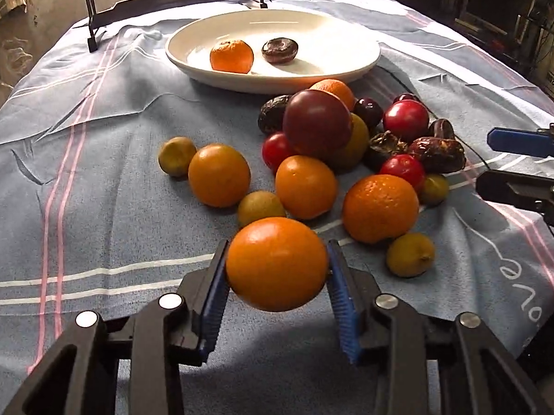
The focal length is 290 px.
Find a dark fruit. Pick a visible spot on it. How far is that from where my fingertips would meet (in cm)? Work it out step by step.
Where the fingertips would meet: at (277, 252), depth ≈ 13.1 cm
Dark fruit: at (279, 50), depth ≈ 29.9 cm
Forward = object depth - fingertip depth = 29.9 - 13.1 = 16.8 cm
Right of the fingertips ≈ 0.2 cm
Down from the fingertips ≈ -17.9 cm
Distance = √(forward² + right² + down²) = √(16.8² + 0.2² + (-17.9)²) = 24.5 cm
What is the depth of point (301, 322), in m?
0.120
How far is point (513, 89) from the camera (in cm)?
35.0
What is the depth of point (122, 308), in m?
0.123
